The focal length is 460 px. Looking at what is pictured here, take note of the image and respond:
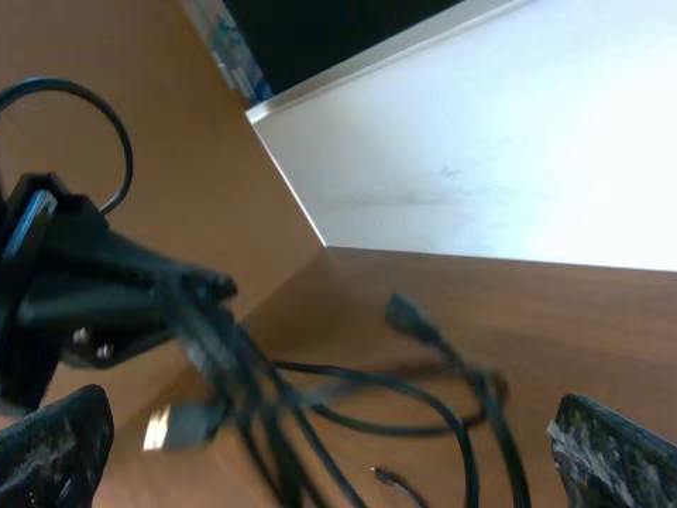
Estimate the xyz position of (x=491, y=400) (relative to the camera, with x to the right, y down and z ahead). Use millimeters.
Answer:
(182, 174, 544)

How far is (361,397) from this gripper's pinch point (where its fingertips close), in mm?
593

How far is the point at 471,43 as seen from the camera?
22.12 inches

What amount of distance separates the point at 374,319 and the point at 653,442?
743 mm

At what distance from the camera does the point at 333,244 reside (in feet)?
3.849

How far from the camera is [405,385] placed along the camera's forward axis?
0.636 m

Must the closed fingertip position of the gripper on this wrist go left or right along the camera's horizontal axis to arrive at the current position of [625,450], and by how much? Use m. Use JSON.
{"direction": "right", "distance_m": 0.046}

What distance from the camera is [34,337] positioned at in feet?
0.605

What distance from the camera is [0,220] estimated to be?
0.628 feet

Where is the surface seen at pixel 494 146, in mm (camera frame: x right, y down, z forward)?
(217, -150, 637)

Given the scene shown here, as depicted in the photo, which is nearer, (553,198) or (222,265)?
(553,198)

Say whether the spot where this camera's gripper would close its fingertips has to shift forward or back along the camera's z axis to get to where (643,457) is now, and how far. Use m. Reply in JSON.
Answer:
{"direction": "back", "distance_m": 0.026}

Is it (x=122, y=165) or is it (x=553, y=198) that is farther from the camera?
(x=122, y=165)

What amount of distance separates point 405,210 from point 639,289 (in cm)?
41.3

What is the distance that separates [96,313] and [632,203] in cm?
58.6

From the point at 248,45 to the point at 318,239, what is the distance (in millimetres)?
507

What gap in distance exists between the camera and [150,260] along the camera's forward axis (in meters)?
0.197

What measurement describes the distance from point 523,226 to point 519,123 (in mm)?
171

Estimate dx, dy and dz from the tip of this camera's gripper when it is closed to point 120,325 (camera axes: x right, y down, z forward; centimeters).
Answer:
(-9.9, -0.2, 11.4)

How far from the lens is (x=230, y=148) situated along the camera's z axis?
1045 mm

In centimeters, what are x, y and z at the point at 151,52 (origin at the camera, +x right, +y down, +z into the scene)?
(-38.4, -41.3, 93.2)

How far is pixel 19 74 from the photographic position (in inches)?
31.49

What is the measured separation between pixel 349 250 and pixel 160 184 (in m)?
0.450

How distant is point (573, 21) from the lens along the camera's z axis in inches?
18.51

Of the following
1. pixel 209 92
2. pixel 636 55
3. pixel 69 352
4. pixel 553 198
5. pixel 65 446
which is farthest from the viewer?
pixel 209 92

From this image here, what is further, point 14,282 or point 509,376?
point 509,376

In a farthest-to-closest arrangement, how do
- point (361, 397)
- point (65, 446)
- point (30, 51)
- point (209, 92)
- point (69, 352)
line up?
point (209, 92), point (30, 51), point (361, 397), point (69, 352), point (65, 446)
